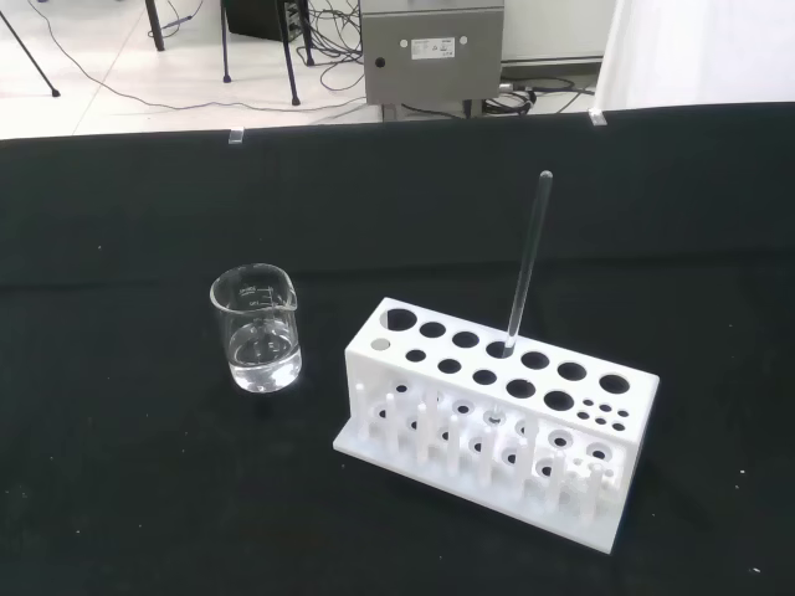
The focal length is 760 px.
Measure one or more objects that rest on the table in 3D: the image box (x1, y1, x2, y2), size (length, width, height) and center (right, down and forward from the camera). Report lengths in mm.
white test tube rack: [334, 298, 658, 553]; [225, 98, 90]; [71, 93, 594] mm

